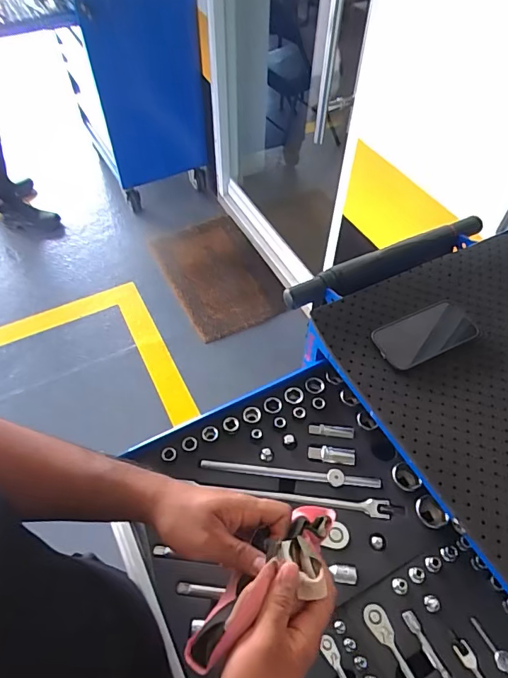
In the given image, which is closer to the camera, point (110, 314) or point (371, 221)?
point (371, 221)

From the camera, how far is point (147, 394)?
187.8cm

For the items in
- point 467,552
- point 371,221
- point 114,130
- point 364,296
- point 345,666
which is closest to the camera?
point 345,666

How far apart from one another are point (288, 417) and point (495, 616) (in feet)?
1.12

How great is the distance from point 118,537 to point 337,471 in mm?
294

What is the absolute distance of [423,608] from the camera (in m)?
0.53

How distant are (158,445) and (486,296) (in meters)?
0.56

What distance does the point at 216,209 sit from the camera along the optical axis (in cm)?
261.0

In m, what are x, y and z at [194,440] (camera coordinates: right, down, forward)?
(-0.084, 0.145, 0.646)

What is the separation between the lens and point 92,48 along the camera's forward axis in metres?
1.93

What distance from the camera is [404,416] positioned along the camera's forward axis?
59.1 cm

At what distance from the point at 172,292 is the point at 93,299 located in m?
0.36

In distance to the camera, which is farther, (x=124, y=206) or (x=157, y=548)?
(x=124, y=206)

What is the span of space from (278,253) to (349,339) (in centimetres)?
150.7

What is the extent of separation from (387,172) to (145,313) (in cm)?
115.3

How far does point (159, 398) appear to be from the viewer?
1.87 meters

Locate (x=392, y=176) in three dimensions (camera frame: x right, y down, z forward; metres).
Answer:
(0.409, -0.481, 1.338)

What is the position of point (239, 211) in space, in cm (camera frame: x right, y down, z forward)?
(-7.5, -65.9, 234.5)

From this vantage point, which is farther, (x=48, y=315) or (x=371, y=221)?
(x=48, y=315)

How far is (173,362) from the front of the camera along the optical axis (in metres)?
1.91

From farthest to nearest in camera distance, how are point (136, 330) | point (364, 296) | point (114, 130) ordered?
point (114, 130) > point (136, 330) > point (364, 296)

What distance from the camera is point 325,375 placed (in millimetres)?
717

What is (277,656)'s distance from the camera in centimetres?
33.6
